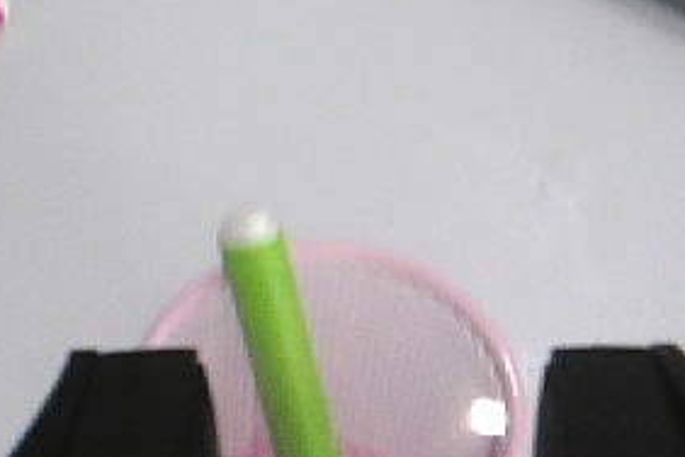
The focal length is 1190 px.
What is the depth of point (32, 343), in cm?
38.3
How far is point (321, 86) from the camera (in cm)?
47.4
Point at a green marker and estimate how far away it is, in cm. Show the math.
Position in the image: (253, 251)
Edges: (260, 397), (318, 381)
Size in pixels = sqrt((318 - 260)**2 + (397 - 381)**2) = 60 px
Physical size ~ 1.4 cm
Depth = focal length * physical size / size in pixels = 1190 * 1.4 / 60 = 27.8 cm
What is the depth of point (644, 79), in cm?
48.9
